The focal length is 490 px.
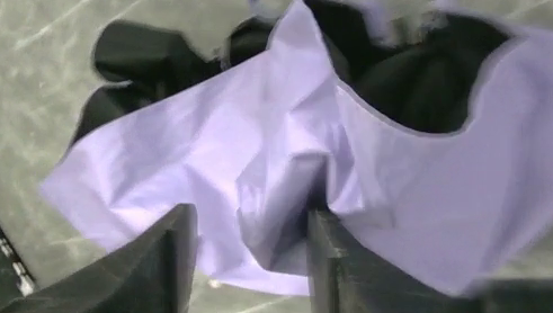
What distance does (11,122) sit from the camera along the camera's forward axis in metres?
0.437

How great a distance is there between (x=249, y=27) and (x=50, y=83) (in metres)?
0.201

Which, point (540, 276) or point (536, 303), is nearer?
point (536, 303)

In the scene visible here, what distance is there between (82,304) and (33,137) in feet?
1.323

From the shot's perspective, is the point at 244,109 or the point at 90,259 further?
the point at 90,259

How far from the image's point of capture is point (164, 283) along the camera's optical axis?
0.101 m

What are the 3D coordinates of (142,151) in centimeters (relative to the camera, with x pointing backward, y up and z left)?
(-27.9, 0.3, 7.7)

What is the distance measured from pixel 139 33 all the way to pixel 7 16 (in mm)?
200

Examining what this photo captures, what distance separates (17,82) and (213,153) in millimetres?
261

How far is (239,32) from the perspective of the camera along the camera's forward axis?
33.8cm

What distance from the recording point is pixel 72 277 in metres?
0.089

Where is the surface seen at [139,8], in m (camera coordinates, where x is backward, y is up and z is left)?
(-0.397, 0.121, 0.113)

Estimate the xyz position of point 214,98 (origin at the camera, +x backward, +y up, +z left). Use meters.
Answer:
(-0.286, 0.034, 0.036)

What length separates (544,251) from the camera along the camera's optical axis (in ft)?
0.980

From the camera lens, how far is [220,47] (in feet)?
1.222

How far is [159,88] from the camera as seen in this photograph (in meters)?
0.329

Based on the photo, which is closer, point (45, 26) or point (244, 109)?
point (244, 109)

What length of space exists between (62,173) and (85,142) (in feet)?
0.106

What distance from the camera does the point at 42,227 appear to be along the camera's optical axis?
421 millimetres

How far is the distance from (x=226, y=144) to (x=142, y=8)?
7.22 inches

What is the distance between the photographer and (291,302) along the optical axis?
0.348 meters

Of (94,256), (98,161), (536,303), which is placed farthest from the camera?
(94,256)

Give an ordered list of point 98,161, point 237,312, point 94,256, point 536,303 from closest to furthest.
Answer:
1. point 536,303
2. point 98,161
3. point 237,312
4. point 94,256
